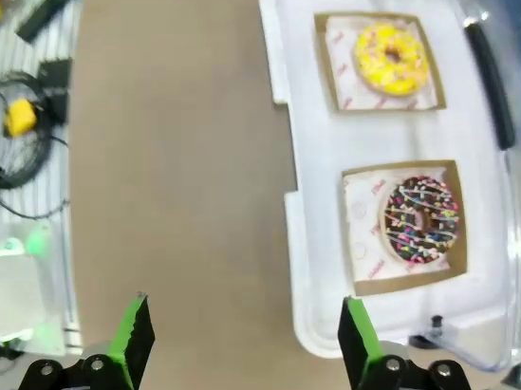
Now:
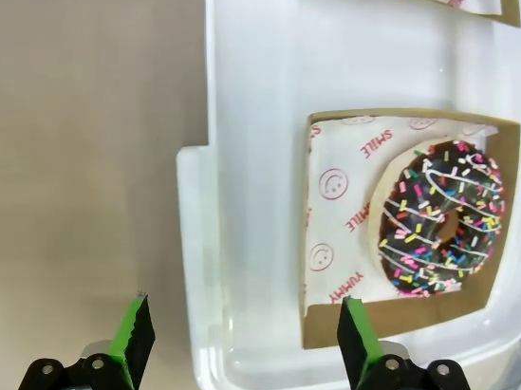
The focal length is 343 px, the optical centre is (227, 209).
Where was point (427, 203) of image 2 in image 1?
[404, 205]
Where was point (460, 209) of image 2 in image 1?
[427, 209]
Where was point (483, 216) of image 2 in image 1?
[441, 211]
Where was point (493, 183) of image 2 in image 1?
[442, 192]
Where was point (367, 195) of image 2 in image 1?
[378, 214]
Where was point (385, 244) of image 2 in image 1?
[388, 230]
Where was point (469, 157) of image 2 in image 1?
[424, 181]
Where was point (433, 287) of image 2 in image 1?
[422, 253]
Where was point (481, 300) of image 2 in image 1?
[462, 268]
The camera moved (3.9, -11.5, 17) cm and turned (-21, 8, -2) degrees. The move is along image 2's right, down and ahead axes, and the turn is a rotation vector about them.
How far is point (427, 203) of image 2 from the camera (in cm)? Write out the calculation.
In image 1: (404, 205)
Lens distortion: too large to triangulate
Depth by eye ≈ 15.3 cm
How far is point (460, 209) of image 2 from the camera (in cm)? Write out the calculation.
In image 1: (427, 209)
Lens distortion: too large to triangulate
Depth by eye ≈ 16.2 cm
